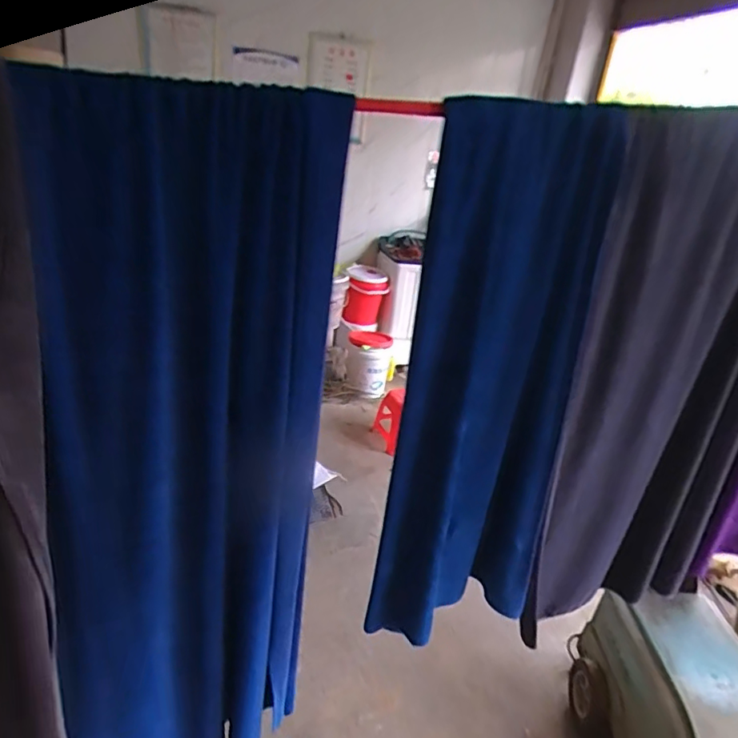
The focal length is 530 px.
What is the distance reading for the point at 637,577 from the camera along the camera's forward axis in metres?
1.047

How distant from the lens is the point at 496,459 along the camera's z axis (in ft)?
2.578

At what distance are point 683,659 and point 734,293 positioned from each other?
1.165 metres

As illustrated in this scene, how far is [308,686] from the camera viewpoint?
1.781 m

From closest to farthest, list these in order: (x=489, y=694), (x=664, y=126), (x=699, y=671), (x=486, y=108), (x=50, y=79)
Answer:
1. (x=50, y=79)
2. (x=486, y=108)
3. (x=664, y=126)
4. (x=699, y=671)
5. (x=489, y=694)

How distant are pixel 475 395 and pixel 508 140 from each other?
0.327 metres

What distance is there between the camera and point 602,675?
5.360 ft

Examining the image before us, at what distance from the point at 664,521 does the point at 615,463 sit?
19.1cm

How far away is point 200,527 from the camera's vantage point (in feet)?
2.489

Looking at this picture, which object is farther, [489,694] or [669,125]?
[489,694]

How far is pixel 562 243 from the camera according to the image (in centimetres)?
64.8

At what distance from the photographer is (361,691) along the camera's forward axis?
1.706m

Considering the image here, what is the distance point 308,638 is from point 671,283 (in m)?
1.776

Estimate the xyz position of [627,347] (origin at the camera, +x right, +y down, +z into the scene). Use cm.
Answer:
(39.8, -3.3, 81.1)

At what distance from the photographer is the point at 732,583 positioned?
7.218 ft

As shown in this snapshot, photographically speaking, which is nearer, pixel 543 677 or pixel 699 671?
pixel 699 671

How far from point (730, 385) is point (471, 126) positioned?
2.155 ft

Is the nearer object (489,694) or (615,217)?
(615,217)

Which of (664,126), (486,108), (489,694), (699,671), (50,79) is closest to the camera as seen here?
(50,79)

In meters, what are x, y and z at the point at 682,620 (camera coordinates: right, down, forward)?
(0.938, 0.754, 1.573)

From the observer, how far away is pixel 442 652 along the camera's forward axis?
1980mm

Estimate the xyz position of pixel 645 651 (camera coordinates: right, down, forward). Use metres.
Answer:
(0.796, 0.814, 1.513)

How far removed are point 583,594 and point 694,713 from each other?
65.7cm
